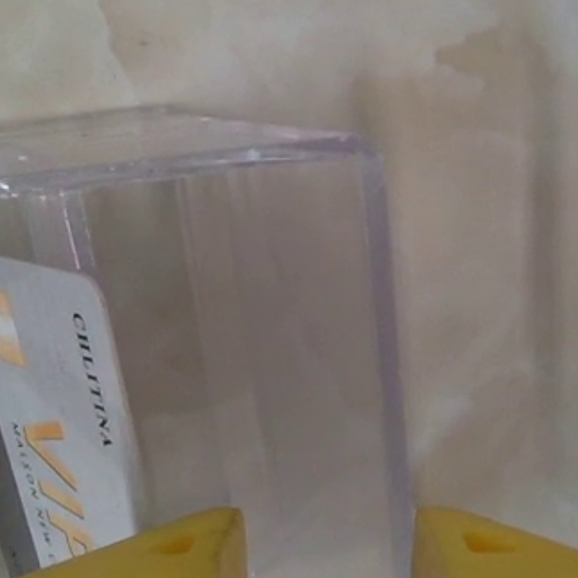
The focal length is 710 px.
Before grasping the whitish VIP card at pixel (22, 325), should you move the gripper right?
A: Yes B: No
B
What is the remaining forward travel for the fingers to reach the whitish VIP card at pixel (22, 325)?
1.3 cm
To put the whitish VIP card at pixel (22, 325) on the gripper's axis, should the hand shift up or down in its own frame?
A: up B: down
A
